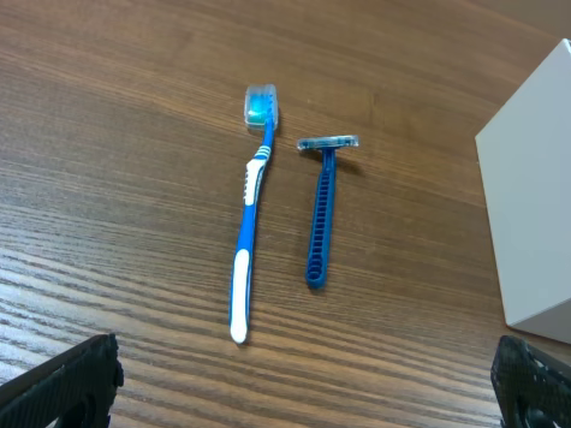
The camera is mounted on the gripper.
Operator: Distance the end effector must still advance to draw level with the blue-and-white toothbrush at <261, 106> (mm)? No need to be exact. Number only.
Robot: 218
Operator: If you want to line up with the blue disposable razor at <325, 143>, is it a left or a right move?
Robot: right
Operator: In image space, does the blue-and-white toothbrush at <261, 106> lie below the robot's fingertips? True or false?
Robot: false
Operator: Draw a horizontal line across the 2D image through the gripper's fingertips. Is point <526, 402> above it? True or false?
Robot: false
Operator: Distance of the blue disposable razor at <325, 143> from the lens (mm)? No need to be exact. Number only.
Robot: 277
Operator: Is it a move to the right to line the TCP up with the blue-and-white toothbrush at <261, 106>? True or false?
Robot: false
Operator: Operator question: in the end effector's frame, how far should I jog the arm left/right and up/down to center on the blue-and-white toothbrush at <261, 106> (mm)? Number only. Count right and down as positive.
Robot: -34, -20
